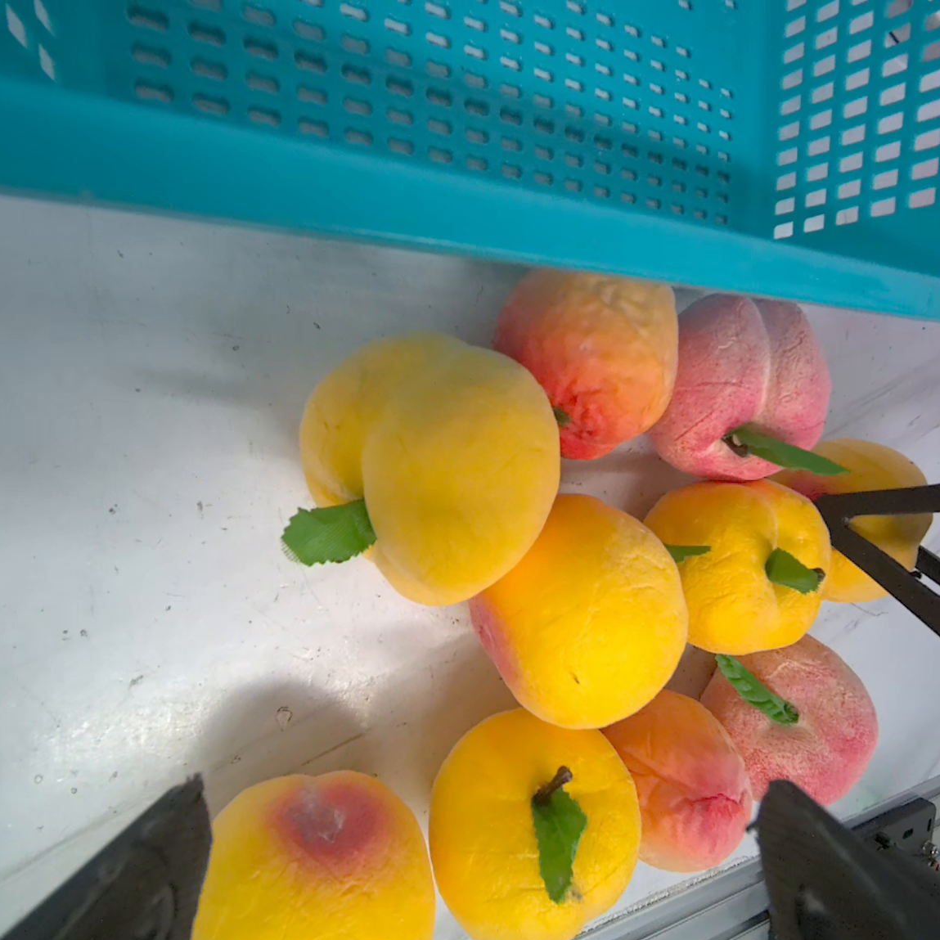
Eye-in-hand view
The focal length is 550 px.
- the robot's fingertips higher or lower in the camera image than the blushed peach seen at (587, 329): Lower.
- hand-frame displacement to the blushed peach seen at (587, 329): 0.038 m to the right, 0.053 m up, 0.111 m forward.
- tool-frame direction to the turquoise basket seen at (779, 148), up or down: Up.
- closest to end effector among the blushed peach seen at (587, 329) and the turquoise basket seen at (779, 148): The blushed peach.
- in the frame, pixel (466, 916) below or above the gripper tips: Below.
